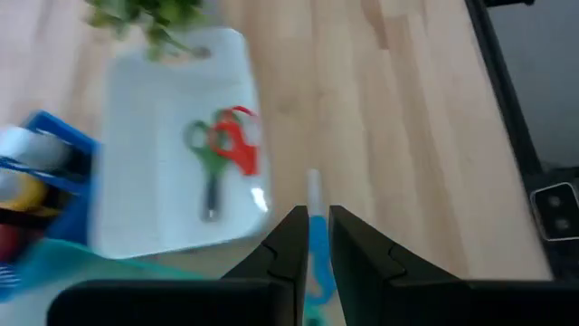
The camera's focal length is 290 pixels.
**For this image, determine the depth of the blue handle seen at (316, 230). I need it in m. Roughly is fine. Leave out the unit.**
0.29

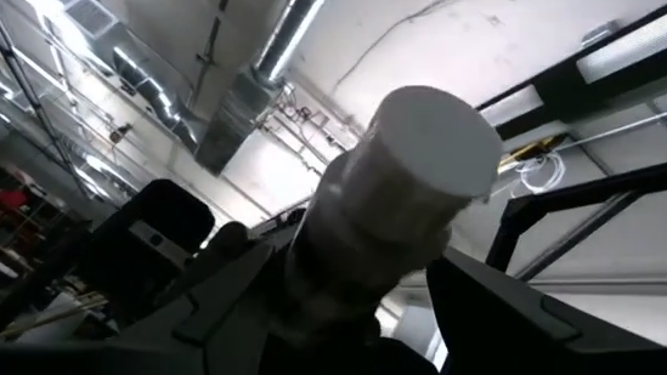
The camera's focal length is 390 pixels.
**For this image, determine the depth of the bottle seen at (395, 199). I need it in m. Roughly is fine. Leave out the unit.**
0.07

